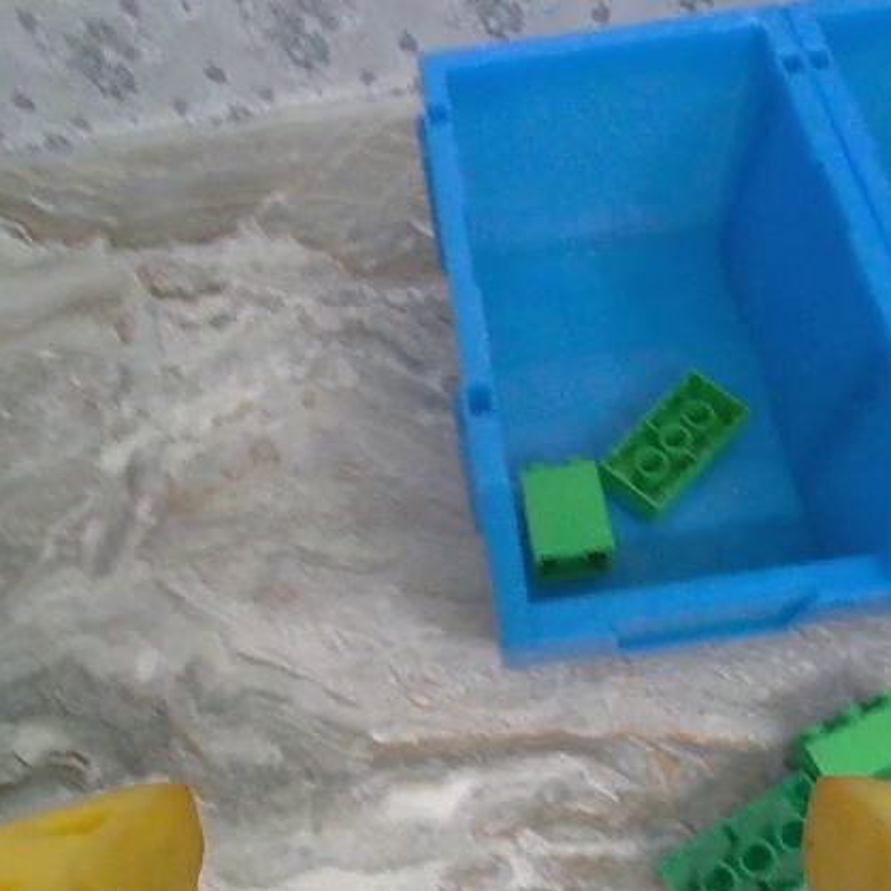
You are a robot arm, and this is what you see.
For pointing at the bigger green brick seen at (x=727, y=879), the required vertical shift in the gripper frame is down.
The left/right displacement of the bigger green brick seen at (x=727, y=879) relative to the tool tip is 8.2cm to the right.
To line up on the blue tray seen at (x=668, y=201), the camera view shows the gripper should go up.
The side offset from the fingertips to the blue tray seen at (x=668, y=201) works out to 8.5cm to the right.
